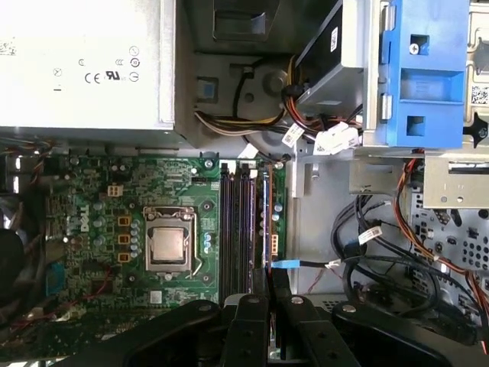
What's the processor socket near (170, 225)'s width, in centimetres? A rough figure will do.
5 centimetres

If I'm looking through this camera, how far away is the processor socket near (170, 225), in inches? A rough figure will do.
12 inches

